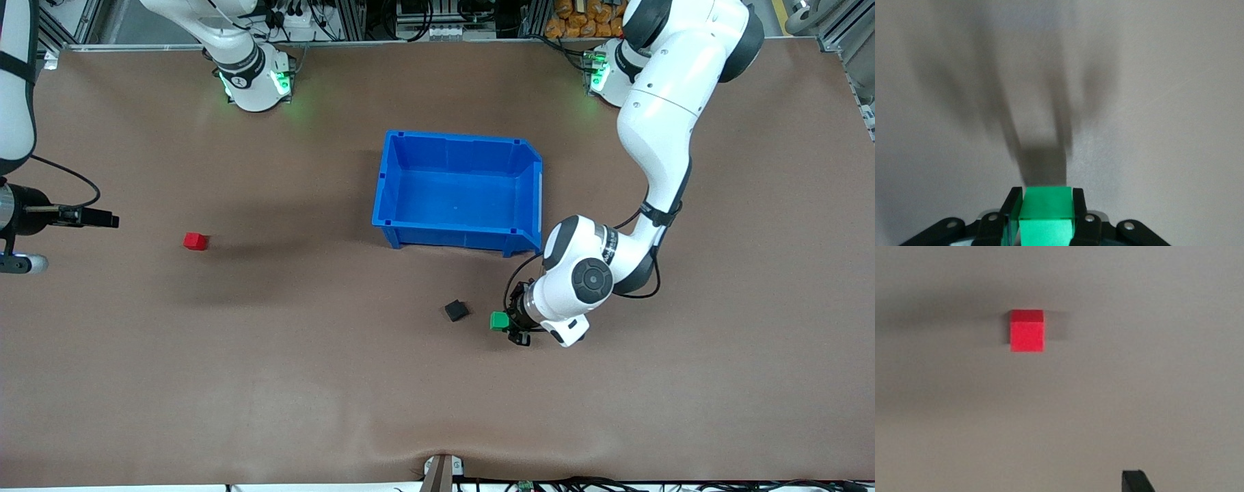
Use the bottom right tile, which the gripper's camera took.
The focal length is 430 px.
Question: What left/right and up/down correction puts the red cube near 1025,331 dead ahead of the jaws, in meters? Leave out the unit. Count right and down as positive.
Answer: (0.01, -0.02)

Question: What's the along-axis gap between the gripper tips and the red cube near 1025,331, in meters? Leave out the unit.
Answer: 0.29

